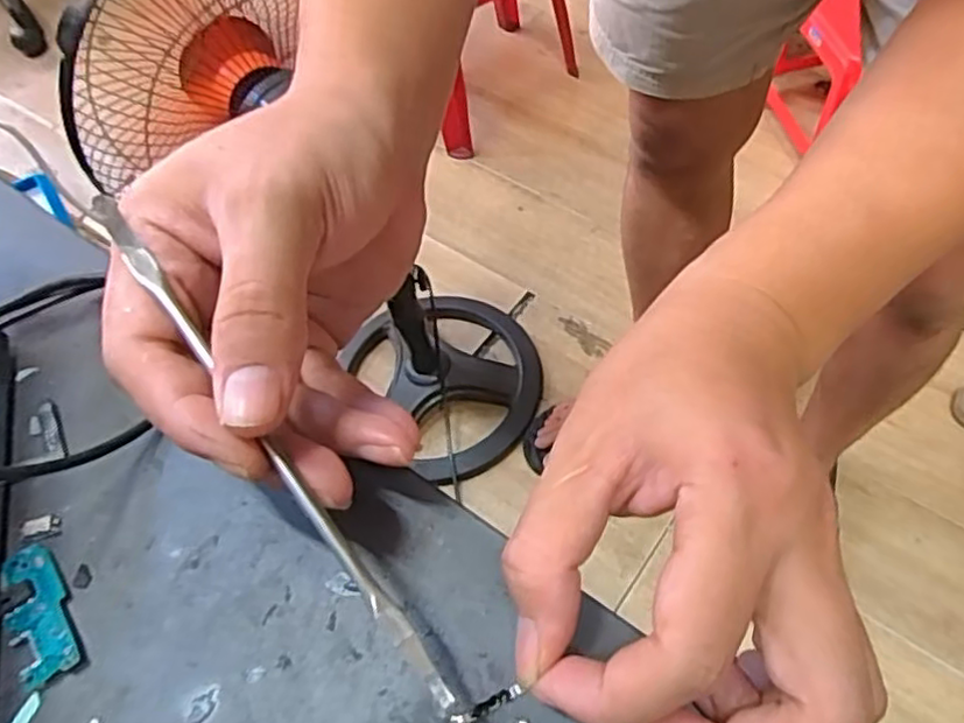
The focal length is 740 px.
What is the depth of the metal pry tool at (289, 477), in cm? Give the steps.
Edges: (95, 199), (461, 710)
Physical size parallel to the image plane ≈ 17.3 cm
Size in the image = √((461 − 95)² + (710 − 199)²) = 629 px
Depth = focal length × physical size ÷ size in the image = 740 × 17.3 ÷ 629 = 20.4 cm
